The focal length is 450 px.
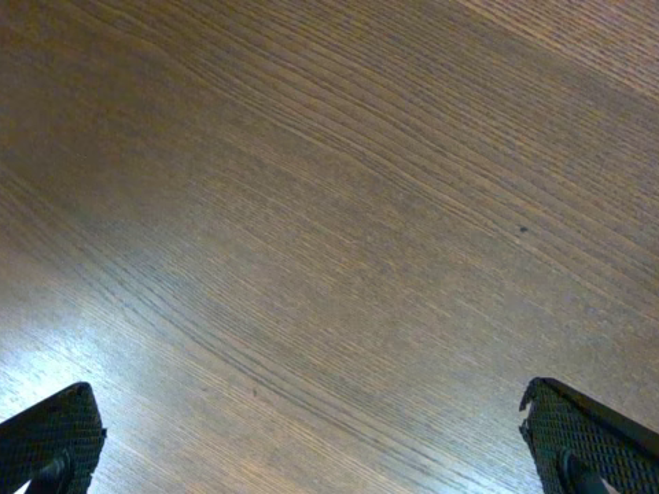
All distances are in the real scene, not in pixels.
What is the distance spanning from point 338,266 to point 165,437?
18.8 centimetres

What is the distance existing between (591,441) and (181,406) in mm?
304

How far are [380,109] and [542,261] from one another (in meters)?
0.133

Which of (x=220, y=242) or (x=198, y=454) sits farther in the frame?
(x=198, y=454)

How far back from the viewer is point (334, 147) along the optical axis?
0.277 metres

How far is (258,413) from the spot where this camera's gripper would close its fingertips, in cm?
24.0

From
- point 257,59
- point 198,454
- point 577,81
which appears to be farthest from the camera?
point 198,454

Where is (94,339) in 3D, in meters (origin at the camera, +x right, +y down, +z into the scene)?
(-0.176, 0.069, 0.328)

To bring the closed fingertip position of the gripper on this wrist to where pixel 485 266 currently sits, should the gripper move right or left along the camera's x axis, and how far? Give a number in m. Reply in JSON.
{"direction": "right", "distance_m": 0.098}

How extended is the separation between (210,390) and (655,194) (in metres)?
0.306

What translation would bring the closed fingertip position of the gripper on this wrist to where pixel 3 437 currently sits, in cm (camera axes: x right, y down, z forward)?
(-4.7, -0.4, -2.8)

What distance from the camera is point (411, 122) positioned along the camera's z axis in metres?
0.267

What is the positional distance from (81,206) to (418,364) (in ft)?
0.845

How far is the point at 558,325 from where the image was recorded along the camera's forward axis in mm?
272

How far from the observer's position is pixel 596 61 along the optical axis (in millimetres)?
247

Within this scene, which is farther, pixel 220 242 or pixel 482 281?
pixel 220 242

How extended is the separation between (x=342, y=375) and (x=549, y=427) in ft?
0.722

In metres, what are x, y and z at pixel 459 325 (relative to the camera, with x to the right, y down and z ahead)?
(0.081, 0.050, 0.282)

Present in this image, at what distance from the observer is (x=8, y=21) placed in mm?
300

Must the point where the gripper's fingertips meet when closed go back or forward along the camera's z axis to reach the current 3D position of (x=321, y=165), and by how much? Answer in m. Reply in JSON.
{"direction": "forward", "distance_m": 0.185}

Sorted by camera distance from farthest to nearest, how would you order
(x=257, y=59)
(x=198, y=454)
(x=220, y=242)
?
(x=198, y=454) → (x=220, y=242) → (x=257, y=59)

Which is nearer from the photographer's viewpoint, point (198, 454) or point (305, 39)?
point (305, 39)

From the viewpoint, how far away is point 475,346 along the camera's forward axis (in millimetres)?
282

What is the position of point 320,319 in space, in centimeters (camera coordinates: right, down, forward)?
(-0.6, 4.8, 29.6)

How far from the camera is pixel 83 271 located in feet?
1.050

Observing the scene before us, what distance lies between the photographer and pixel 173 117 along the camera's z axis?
291mm

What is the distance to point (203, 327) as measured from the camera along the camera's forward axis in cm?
31.1
